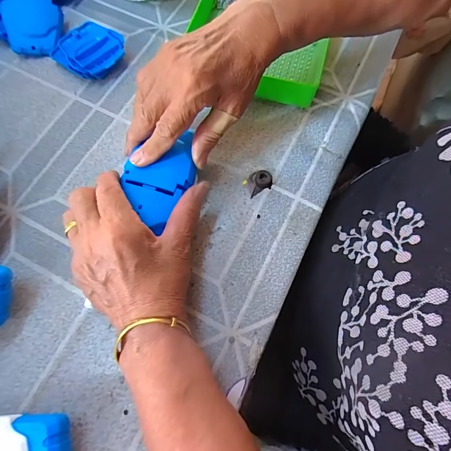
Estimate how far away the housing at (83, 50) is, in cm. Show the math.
Opposite edges: (64, 35), (115, 65)
Real span ≈ 6.4 cm
Span in the image = √((115 − 64)² + (65 − 35)²) = 59 px
Focal length ≈ 300 px
Depth = focal length × real span ÷ span in the image = 300 × 6.4 ÷ 59 = 32.5 cm
